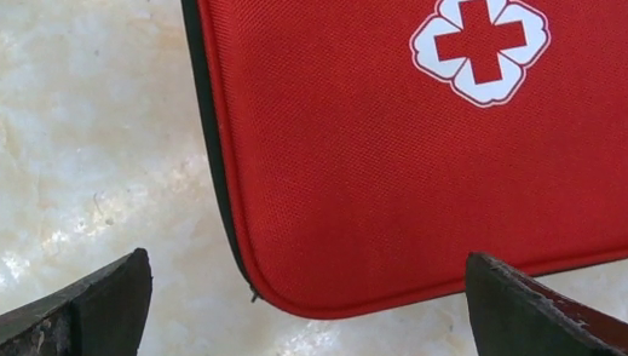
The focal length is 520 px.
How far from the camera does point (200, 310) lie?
0.315 metres

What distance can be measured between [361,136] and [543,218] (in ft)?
0.304

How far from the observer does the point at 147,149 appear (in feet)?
1.044

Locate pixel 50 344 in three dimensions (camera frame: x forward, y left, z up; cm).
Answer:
(9.2, 4.7, -2.9)

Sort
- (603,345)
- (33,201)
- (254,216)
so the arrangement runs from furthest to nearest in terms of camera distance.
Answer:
(33,201) → (254,216) → (603,345)

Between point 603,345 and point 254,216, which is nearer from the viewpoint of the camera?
point 603,345

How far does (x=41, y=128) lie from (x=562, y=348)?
309mm

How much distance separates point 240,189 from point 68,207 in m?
0.143

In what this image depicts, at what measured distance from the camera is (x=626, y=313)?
0.340m

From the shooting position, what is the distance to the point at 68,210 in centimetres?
31.2

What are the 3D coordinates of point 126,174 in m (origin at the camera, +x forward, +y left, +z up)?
(0.316, 0.113, 0.002)

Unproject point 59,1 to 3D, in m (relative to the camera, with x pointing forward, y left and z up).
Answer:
(0.318, 0.153, 0.106)

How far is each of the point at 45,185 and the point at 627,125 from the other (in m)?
0.317

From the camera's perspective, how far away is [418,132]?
0.237 m

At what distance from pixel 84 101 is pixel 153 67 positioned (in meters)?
0.046

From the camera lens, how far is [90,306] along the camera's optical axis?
0.107 metres

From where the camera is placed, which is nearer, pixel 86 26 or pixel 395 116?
pixel 395 116

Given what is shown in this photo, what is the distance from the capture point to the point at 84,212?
0.313 meters

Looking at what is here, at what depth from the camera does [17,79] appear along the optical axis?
12.35 inches

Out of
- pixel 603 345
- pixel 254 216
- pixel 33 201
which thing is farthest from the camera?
pixel 33 201

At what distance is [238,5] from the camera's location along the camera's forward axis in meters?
0.232

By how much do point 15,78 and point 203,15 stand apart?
154 mm
